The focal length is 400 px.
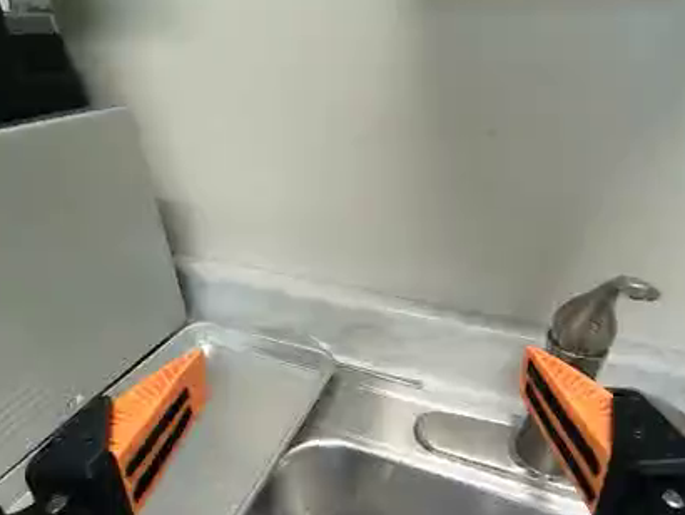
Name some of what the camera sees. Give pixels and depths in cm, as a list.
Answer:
- tray [243, 427]: 45.0 cm

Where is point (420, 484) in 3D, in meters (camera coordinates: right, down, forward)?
(0.081, 0.234, 0.399)

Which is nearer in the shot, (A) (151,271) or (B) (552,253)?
(B) (552,253)

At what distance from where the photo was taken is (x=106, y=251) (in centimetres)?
43.9

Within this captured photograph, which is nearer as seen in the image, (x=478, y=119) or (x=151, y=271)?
(x=478, y=119)

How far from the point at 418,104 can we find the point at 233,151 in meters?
0.234

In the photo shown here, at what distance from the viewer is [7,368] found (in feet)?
1.198

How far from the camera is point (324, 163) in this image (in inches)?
17.90

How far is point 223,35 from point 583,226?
16.56 inches

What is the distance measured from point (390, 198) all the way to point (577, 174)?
0.607 ft

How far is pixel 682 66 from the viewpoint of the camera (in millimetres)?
296

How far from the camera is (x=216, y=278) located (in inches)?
22.63

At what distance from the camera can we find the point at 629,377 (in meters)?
0.398

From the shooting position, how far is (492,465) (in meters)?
0.383

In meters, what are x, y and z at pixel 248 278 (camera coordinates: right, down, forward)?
(-0.130, 0.030, 0.560)

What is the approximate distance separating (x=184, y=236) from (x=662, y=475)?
0.596 metres

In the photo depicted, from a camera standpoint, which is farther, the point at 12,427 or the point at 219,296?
the point at 219,296

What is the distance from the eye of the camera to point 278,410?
46.7 cm
